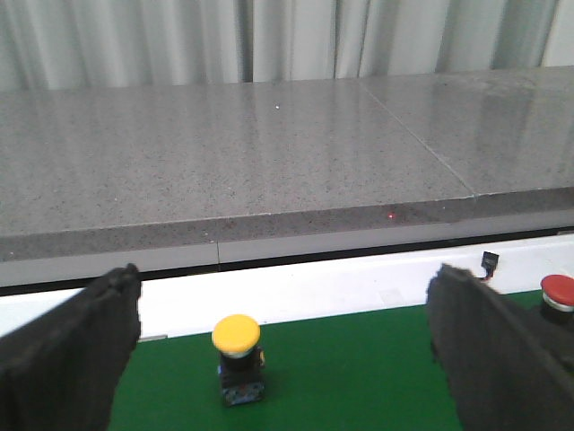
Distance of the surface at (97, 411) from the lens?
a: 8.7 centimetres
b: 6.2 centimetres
a
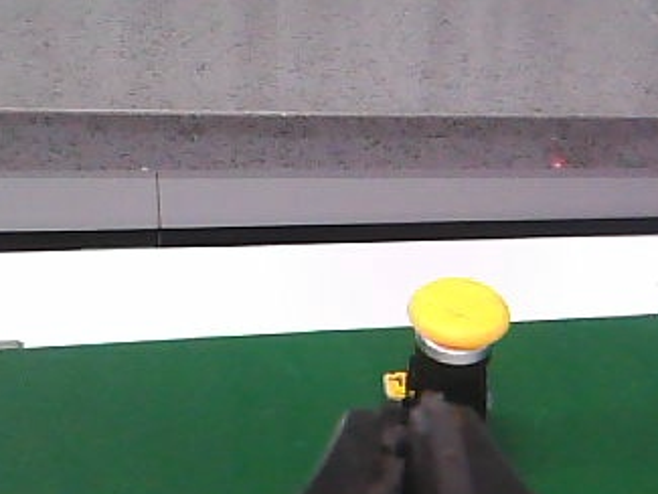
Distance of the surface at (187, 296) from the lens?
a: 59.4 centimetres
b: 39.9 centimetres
a
